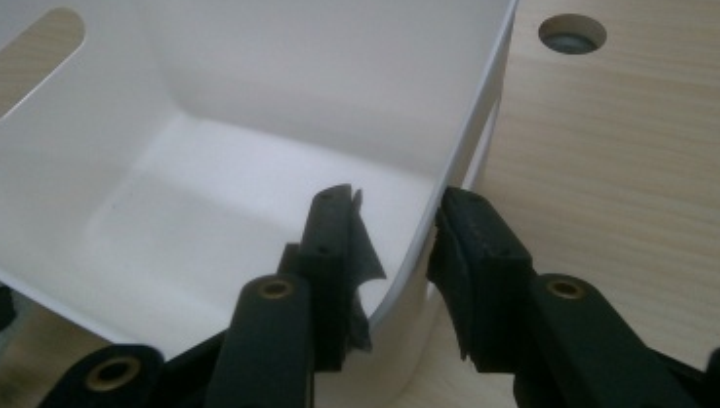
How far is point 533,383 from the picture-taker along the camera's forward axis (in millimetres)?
70

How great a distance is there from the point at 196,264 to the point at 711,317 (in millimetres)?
281

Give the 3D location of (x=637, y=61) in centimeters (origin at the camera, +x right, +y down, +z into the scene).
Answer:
(20.0, -10.3, 30.3)

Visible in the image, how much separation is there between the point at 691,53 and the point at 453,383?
0.287 meters

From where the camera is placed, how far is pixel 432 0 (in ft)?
0.688

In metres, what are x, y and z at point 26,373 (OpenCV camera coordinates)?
(-0.194, 0.099, 0.247)

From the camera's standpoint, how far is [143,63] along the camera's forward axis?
0.285m

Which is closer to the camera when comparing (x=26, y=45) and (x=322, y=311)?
(x=322, y=311)

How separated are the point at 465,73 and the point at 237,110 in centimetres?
16.6

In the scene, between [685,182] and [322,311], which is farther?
[685,182]

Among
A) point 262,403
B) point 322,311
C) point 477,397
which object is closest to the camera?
point 262,403

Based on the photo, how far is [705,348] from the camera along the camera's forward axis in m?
0.205

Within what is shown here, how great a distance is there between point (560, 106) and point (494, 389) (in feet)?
0.634

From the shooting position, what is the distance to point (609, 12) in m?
0.332

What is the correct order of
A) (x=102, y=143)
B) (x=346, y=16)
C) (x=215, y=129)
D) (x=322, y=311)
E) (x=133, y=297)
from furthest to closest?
1. (x=215, y=129)
2. (x=102, y=143)
3. (x=133, y=297)
4. (x=346, y=16)
5. (x=322, y=311)

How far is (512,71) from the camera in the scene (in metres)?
0.315

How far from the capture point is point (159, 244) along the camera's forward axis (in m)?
0.272

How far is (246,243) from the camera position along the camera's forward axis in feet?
0.866

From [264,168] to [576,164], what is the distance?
204 millimetres

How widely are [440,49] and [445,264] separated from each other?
16.8cm

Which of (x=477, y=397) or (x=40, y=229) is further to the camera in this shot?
(x=40, y=229)

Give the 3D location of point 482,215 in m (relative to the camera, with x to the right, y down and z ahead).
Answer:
(0.025, 0.002, 0.087)

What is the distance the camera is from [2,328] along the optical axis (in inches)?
7.57
